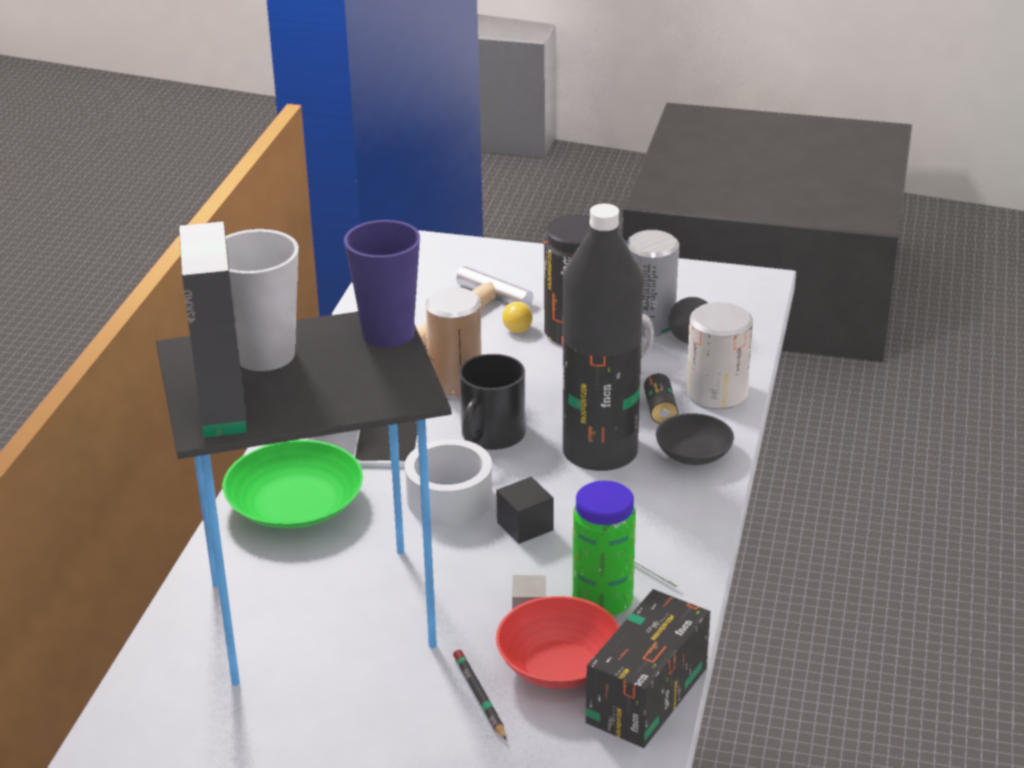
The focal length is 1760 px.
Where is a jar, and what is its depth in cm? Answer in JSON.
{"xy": [604, 545], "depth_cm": 173.7}
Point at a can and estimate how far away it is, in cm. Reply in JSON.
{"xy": [657, 275], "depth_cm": 219.1}
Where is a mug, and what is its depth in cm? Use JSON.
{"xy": [492, 401], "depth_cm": 200.5}
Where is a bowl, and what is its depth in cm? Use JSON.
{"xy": [554, 639], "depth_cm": 176.3}
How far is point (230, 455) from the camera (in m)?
2.331
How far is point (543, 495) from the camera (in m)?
1.894
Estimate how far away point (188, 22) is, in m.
5.029
